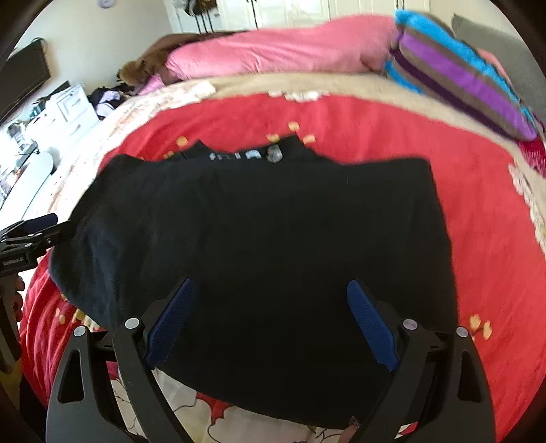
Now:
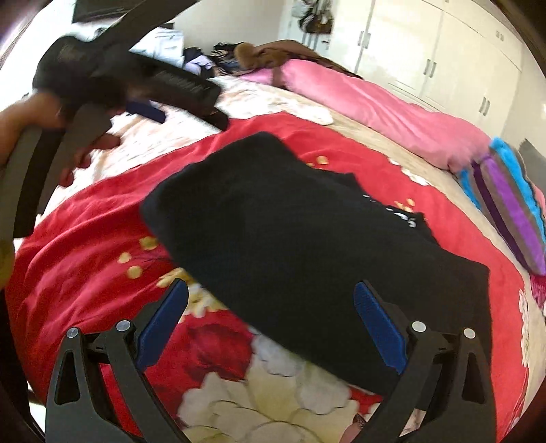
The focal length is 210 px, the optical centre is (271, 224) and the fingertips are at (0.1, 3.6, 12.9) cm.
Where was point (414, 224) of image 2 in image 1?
[280, 154]
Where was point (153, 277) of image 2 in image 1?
[70, 318]
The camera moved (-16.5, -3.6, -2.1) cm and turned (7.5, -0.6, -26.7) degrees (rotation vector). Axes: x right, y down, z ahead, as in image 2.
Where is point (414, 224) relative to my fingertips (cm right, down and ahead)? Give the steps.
In image 1: (280, 154)
Lens distortion: too large to triangulate
Estimated depth ≈ 24.9 cm
Right of the camera ≈ 20.4 cm
Down from the camera ≈ 0.0 cm
From the fingertips = (right, down, depth) - fingertips = (20.4, 0.0, 24.9) - (0.1, 3.6, 12.9) = (20.3, -3.6, 12.0) cm
If I closed now, would that point be between the fingertips? no
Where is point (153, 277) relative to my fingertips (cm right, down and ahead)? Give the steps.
In image 1: (70, 318)
Lens distortion: too large to triangulate
Estimated depth ≈ 15.6 cm
Right of the camera ≈ -10.2 cm
Down from the camera ≈ 4.6 cm
From the fingertips = (right, down, depth) - fingertips = (-10.2, 4.6, 15.6) - (0.1, 3.6, 12.9) = (-10.3, 1.0, 2.7) cm
If I closed now, would that point be between the fingertips? no
